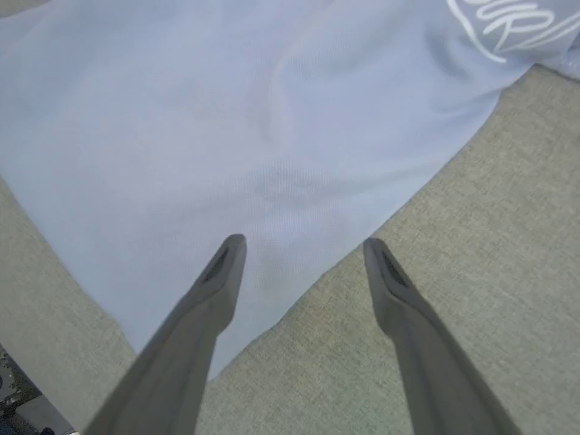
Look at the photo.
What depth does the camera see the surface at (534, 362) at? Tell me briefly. About 4.8 inches from the camera.
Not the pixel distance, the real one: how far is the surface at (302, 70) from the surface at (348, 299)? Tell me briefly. Roughly 4.2 inches in a straight line.
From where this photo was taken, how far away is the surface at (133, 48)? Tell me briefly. The surface at (133, 48) sits about 6.6 inches away.
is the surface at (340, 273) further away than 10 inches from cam No
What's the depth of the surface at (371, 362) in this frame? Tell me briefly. I'd say 5.2 inches.
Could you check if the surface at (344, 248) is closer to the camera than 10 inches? Yes
